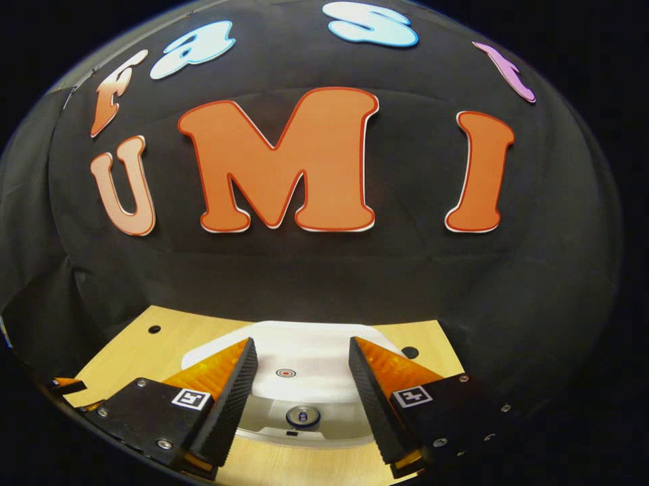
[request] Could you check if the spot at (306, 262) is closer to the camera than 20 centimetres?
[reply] no
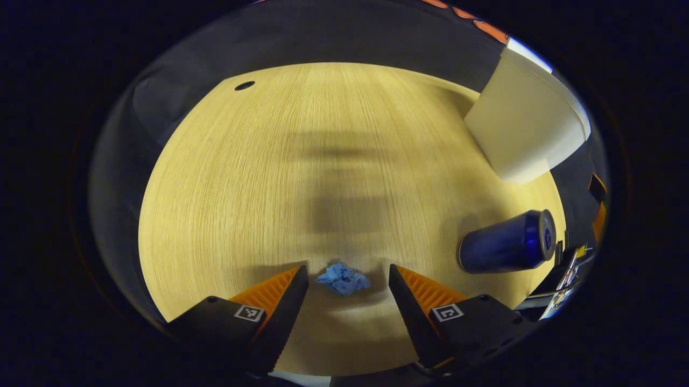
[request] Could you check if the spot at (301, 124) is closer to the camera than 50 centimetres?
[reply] yes
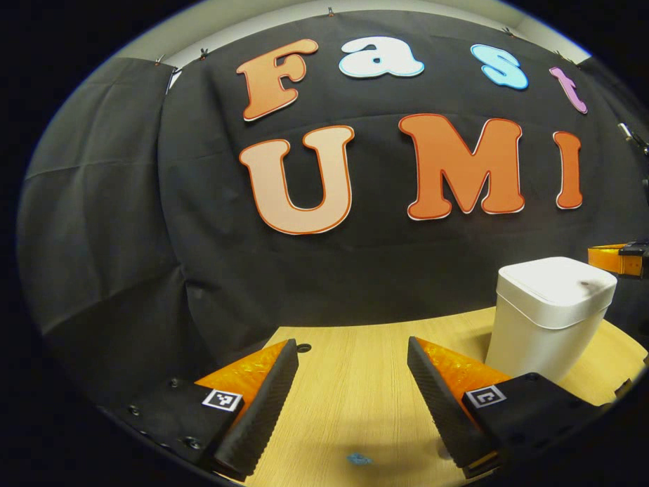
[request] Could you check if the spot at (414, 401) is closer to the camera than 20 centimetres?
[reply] no
